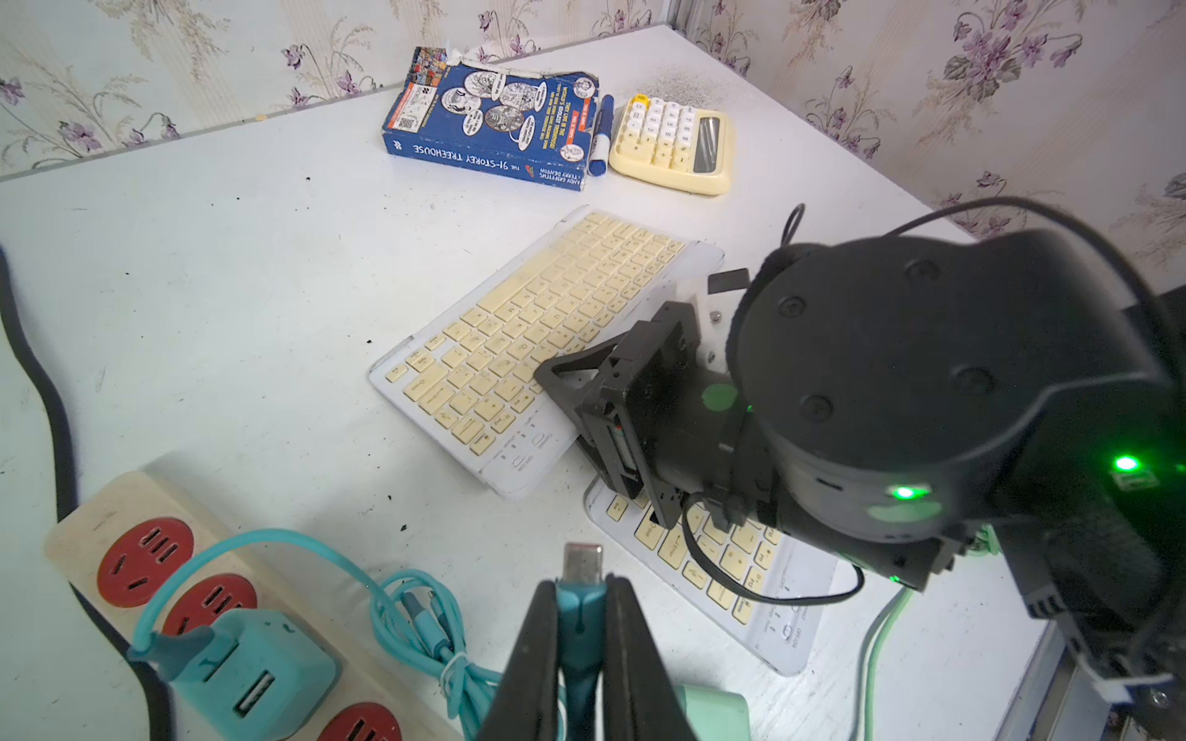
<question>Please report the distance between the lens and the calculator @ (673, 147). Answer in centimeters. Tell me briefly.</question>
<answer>Close to 43.8 cm.</answer>
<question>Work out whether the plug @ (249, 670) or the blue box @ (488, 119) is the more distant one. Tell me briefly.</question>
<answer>The blue box, I'd say.</answer>
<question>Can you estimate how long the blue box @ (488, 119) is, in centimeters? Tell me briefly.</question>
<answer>19.5 cm or so.</answer>
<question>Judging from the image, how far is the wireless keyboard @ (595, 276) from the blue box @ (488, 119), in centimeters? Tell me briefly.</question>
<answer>~19.7 cm</answer>
